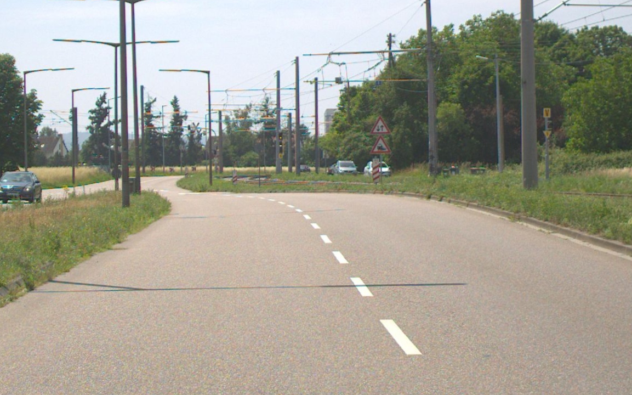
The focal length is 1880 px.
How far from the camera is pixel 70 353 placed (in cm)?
1447

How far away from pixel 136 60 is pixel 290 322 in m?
37.4

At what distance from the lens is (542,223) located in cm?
3477

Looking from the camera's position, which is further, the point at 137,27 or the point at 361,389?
the point at 137,27

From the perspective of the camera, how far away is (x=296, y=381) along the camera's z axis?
493 inches

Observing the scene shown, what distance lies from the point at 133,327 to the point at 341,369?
12.4 feet

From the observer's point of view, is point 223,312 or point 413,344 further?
point 223,312

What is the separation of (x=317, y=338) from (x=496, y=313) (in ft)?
9.05

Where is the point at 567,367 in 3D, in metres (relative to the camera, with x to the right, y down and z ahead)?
(1.78, 1.20, 13.39)

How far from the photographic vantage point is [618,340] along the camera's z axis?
1514 cm

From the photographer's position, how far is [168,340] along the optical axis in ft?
50.4

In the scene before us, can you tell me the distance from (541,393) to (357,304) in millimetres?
6930

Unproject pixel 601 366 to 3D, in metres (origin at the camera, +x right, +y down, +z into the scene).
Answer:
(2.02, 1.19, 13.41)

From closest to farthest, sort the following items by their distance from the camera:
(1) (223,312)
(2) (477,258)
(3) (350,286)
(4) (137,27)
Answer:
1. (1) (223,312)
2. (3) (350,286)
3. (2) (477,258)
4. (4) (137,27)

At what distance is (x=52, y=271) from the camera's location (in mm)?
22418

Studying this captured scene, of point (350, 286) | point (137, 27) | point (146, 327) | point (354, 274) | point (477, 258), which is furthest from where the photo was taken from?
point (137, 27)

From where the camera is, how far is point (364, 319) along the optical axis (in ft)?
56.6

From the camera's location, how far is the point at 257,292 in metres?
20.3

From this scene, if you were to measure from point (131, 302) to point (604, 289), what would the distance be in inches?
202

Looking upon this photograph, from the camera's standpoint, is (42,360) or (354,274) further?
(354,274)

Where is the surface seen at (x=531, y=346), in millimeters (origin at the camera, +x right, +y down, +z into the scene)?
(1682, 1152, 14721)

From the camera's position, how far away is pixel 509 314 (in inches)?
694

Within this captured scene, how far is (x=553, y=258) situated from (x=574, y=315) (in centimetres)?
798
